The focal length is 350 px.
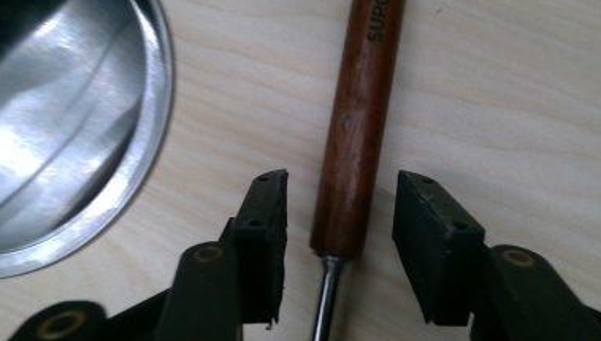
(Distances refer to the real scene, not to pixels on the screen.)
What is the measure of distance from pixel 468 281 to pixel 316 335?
0.042m

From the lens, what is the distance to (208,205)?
0.127 metres

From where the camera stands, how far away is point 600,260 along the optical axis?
0.359ft

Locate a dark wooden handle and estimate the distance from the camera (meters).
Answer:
(363,100), 0.107 meters

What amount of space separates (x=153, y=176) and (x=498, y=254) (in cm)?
11.5

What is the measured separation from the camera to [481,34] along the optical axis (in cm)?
12.0

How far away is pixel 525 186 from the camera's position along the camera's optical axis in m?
0.114

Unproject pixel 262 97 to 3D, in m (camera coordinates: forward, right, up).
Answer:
(0.128, -0.014, 0.027)

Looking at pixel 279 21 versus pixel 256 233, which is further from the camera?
pixel 279 21

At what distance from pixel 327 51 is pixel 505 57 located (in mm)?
62

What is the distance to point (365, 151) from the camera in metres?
0.106

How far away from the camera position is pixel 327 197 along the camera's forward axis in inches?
4.22

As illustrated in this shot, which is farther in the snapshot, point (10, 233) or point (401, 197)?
point (10, 233)

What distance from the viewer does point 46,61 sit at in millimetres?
130

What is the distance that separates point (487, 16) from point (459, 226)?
0.091m

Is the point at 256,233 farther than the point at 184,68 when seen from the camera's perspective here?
No

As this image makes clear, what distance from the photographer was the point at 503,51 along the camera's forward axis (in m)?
0.118

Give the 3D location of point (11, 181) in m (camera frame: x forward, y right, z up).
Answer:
(0.130, -0.108, -0.004)
